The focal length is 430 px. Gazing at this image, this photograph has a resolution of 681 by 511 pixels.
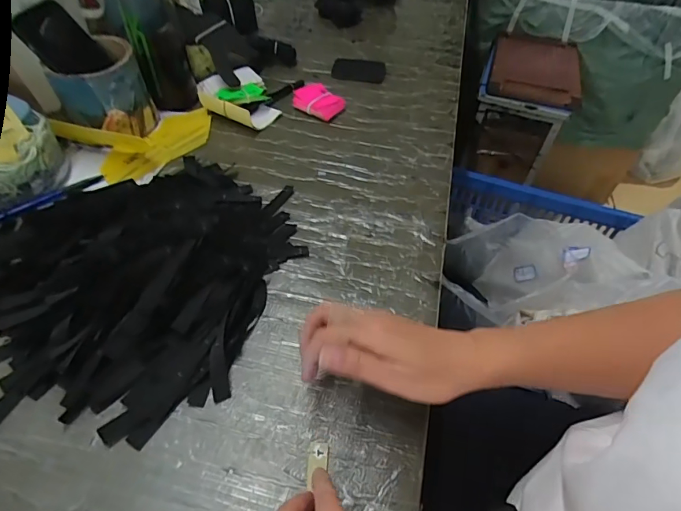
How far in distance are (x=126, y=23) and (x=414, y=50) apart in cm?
48.8

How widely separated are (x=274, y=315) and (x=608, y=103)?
1.36 m

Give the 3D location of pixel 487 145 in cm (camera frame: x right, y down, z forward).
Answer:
(41.4, -31.1, 122.7)

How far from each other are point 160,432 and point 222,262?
16.6 cm

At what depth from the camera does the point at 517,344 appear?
0.33m

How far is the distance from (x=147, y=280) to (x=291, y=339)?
0.495 feet

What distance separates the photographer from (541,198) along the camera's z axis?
82.5 cm

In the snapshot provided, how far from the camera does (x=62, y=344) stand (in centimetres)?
38.7

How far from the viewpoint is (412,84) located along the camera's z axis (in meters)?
0.72

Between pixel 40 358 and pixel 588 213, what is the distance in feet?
2.81

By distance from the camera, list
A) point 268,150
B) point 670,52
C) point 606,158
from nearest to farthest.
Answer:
point 268,150
point 670,52
point 606,158

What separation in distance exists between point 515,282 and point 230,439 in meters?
0.53

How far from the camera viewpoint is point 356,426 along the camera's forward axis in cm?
36.4

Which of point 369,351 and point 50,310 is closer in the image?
point 369,351

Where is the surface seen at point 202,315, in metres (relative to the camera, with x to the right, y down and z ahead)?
(-0.129, 0.057, 0.408)

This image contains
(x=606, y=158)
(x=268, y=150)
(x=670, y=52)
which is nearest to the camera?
(x=268, y=150)

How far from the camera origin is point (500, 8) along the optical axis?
1.28m

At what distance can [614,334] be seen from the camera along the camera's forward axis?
0.35m

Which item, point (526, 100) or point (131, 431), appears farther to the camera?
point (526, 100)

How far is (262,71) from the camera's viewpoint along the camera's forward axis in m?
0.69

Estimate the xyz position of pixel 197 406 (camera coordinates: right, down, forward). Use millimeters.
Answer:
(-122, 129, 373)

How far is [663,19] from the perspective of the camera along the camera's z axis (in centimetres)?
118.6

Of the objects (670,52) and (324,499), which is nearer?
(324,499)
